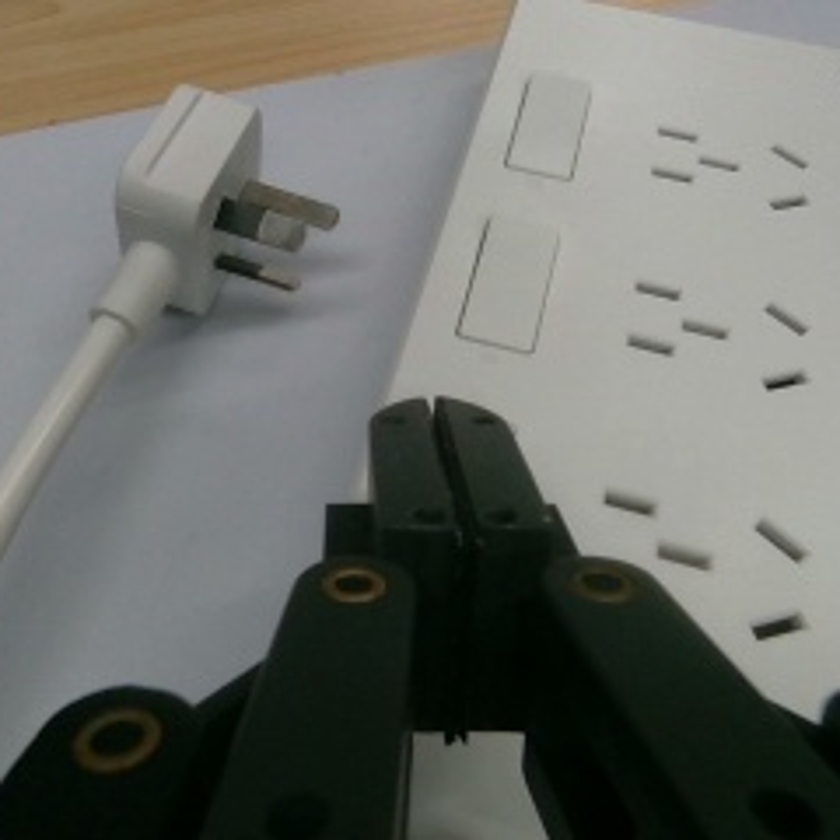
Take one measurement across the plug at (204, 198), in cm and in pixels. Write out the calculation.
True size ≈ 3.9 cm
Edges: (149, 138), (289, 290)
Size in pixels = √((289 − 149)² + (290 − 138)²) = 207 px
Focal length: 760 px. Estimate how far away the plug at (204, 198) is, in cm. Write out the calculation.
Depth = focal length × true size ÷ size in pixels = 760 × 3.9 ÷ 207 = 14.3 cm
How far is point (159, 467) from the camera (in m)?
0.148
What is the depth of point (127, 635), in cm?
13.3
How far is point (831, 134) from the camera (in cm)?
16.2
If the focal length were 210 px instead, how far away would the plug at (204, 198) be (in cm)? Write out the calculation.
Depth = focal length × true size ÷ size in pixels = 210 × 3.9 ÷ 207 = 4.0 cm
